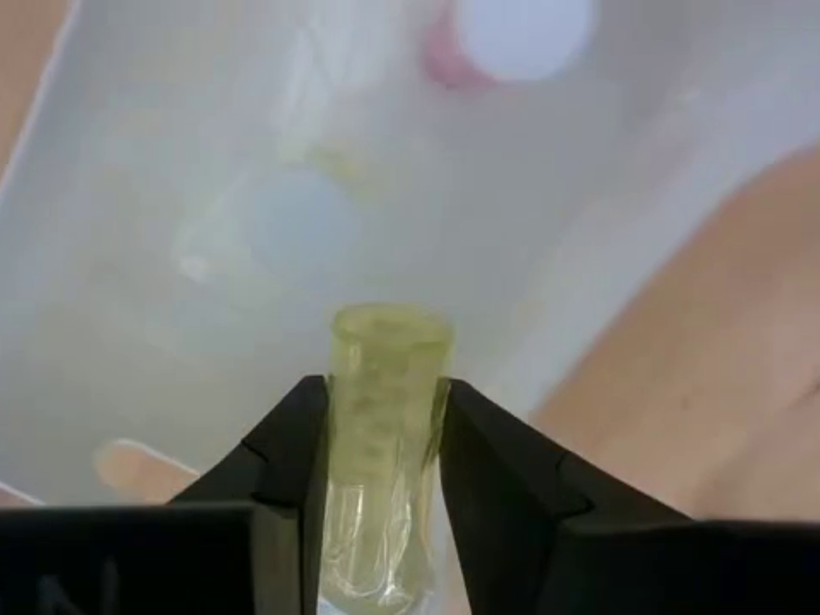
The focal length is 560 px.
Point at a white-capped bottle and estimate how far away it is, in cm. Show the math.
Location: (511, 35)
Edge pixels: (426, 44), (583, 44)
Size in the image = 583 - 426 = 157 px
Physical size ≈ 4.7 cm
Distance = focal length × physical size / size in the image = 560 × 4.7 / 157 = 16.8 cm
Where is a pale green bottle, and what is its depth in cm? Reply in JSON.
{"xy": [386, 426], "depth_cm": 11.0}
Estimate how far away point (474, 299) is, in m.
0.19
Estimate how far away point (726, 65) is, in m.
0.16
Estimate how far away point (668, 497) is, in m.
0.22
